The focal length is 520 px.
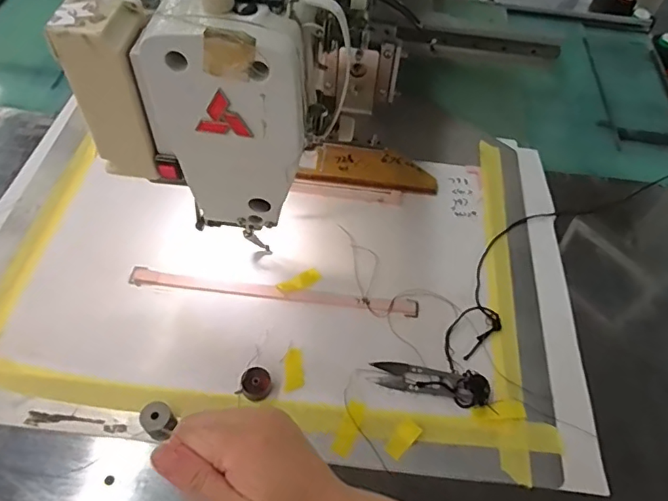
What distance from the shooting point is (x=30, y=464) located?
1.320 ft

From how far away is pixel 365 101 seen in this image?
615 mm

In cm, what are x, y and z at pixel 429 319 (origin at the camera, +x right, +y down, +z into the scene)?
(9.0, 6.5, 48.7)

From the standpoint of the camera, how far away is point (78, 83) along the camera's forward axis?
0.341 meters

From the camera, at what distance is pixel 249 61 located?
31.1cm

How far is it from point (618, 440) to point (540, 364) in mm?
91

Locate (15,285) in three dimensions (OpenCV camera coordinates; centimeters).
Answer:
(-29.1, 3.1, 48.2)

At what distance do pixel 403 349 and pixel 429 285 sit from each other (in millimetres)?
76

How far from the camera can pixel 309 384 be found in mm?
447

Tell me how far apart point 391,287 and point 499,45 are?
15.17 inches

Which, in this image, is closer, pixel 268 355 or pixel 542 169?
pixel 268 355

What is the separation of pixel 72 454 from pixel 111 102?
26.9cm

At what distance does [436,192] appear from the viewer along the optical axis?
58.0cm

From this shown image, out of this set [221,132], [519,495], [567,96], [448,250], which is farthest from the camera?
[567,96]

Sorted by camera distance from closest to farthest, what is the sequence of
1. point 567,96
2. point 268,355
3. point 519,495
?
point 519,495, point 268,355, point 567,96

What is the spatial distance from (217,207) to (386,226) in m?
0.190

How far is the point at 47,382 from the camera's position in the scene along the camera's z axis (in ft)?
1.432

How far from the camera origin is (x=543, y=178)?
0.597m

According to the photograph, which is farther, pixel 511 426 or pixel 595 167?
pixel 595 167

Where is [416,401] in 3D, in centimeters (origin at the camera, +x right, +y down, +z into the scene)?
(7.1, 12.9, 44.2)

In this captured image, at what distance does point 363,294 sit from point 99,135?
0.869ft

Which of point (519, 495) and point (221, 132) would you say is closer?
point (221, 132)

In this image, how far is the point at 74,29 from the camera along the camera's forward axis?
1.021 ft
